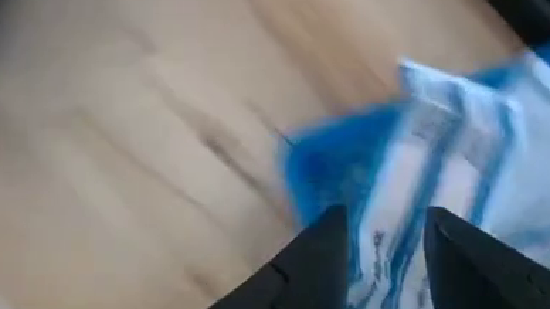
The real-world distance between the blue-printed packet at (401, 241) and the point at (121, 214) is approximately 0.093m.
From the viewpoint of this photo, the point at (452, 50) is 0.197m away.
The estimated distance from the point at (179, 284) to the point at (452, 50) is 0.148m.
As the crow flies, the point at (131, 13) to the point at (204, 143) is 0.058m.
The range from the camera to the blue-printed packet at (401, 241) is 0.125m.
